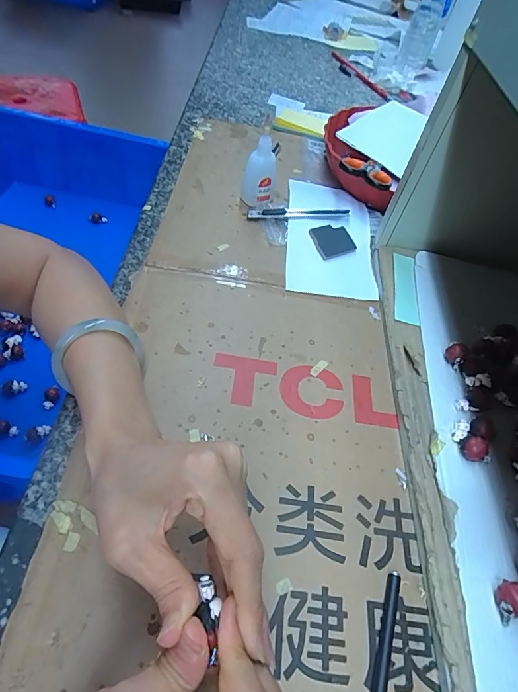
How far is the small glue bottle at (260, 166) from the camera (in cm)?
49.2
